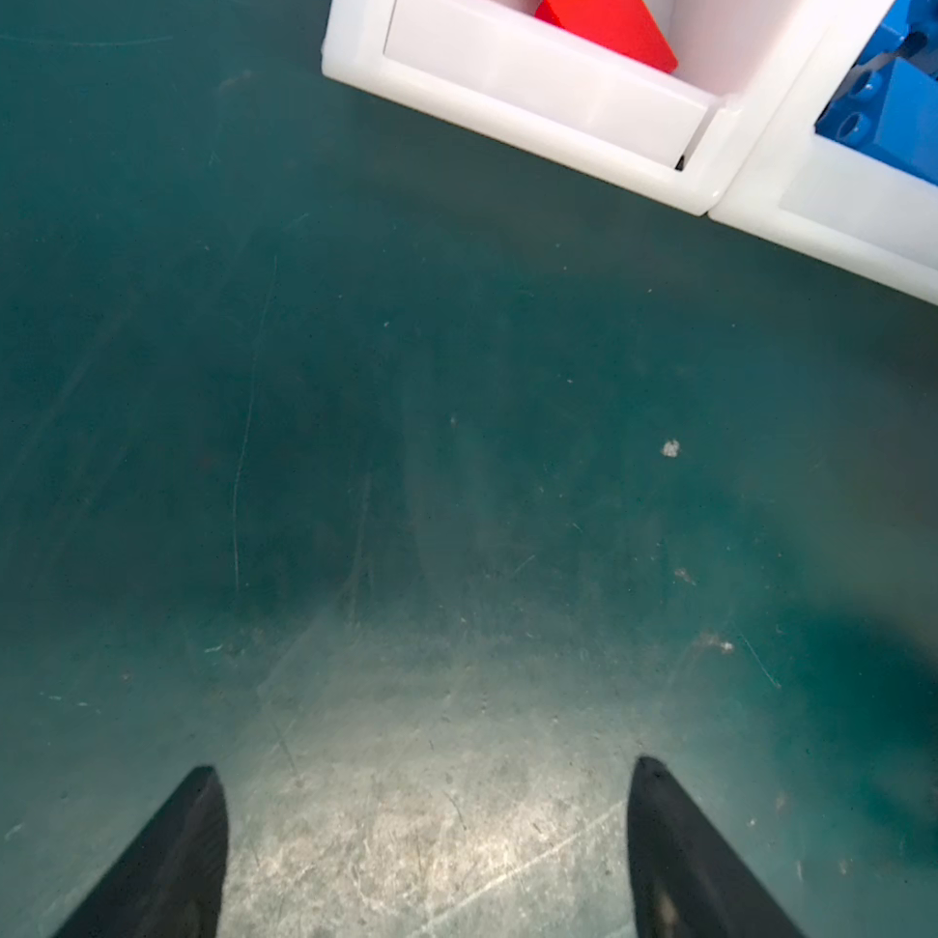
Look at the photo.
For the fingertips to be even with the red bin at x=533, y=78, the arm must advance 13.0 cm.
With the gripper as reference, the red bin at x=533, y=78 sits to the right.
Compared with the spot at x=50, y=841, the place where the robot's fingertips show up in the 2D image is higher.
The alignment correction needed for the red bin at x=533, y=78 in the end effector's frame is 2.9 cm right and 7.7 cm up.
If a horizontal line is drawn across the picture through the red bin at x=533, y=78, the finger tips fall below it.
